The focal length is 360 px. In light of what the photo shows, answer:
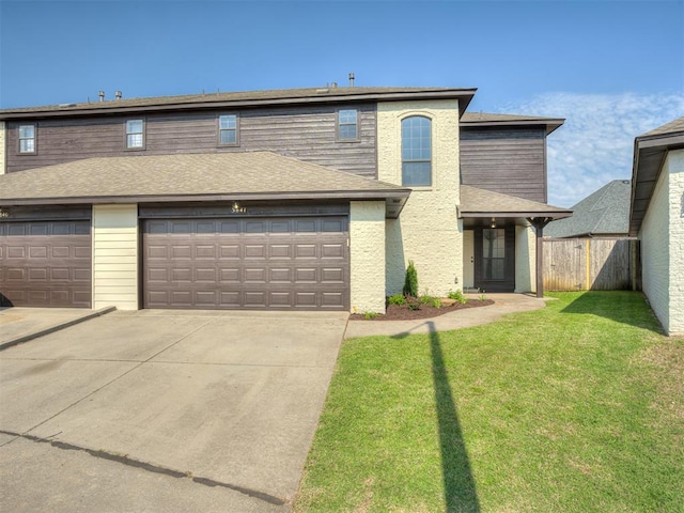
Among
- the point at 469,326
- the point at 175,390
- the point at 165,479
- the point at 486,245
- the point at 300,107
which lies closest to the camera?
the point at 165,479

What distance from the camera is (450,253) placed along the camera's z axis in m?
11.5

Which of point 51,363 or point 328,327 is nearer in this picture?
point 51,363

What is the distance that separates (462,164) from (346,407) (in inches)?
469

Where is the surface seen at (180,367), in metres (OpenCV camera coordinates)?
(-2.44, 1.67, 5.43)

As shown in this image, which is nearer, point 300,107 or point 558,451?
point 558,451

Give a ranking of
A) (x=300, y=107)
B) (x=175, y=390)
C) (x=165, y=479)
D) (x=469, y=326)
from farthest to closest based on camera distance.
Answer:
(x=300, y=107) > (x=469, y=326) > (x=175, y=390) > (x=165, y=479)

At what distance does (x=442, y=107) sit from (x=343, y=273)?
248 inches

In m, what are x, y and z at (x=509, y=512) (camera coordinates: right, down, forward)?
(1.17, 1.79, 2.51)

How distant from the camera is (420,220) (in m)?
11.6

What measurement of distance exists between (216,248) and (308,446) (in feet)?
22.7

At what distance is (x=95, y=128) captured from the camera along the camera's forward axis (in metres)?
12.2

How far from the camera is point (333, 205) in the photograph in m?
9.04

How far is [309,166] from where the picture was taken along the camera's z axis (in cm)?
1076

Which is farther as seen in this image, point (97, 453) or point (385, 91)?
point (385, 91)

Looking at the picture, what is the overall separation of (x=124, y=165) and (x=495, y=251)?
1330 centimetres

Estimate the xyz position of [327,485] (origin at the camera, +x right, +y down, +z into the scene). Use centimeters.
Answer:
(-11, 179, 281)

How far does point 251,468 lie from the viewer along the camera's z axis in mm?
3078

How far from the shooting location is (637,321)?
724 centimetres

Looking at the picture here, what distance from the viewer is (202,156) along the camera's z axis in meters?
11.7

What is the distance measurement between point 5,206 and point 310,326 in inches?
352

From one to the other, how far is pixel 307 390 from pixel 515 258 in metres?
11.5

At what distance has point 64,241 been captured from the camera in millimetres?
9648
